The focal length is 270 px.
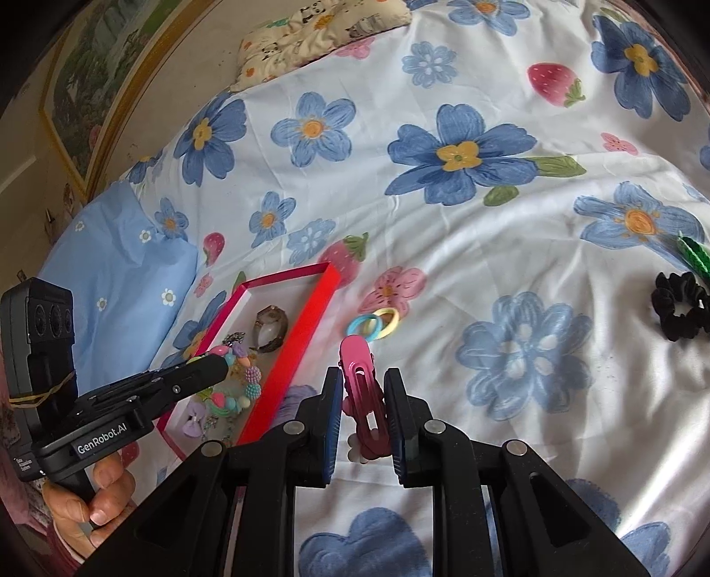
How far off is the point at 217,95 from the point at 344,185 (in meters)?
0.461

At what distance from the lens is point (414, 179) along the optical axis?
17.16 inches

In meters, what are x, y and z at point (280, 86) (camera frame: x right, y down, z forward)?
(-0.165, -0.453, 0.416)

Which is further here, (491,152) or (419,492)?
(491,152)

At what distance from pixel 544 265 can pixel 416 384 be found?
154 mm

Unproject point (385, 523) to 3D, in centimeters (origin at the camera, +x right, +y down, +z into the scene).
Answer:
(1.6, 13.9, 13.2)

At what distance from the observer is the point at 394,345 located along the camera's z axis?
0.244m

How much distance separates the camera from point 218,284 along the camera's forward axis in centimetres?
59.9

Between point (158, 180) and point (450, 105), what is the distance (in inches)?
32.11

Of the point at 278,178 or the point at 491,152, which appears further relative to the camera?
the point at 278,178

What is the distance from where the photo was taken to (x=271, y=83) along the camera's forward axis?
1.350 ft

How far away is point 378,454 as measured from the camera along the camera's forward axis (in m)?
0.102

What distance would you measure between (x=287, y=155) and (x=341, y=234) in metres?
0.240

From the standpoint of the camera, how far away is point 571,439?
0.111 m

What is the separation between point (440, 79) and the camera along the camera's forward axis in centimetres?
36.9

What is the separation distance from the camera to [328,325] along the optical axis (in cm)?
31.3

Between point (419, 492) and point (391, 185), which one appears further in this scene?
point (391, 185)

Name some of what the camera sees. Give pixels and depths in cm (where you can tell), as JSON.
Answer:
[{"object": "green clip", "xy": [697, 260]}, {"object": "pink hair clip", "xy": [362, 386], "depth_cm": 11.8}, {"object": "box", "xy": [289, 363], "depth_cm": 26.1}, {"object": "bracelet", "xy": [239, 391]}, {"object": "pillow", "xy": [320, 35]}, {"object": "black scrunchie", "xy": [681, 310]}]
